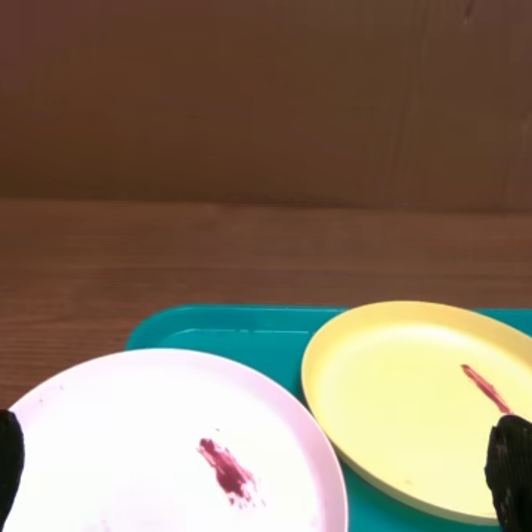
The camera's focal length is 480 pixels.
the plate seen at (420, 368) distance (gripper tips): 27.8 centimetres.
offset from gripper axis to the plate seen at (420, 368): Right: 11.8 centimetres, then down: 14.4 centimetres.
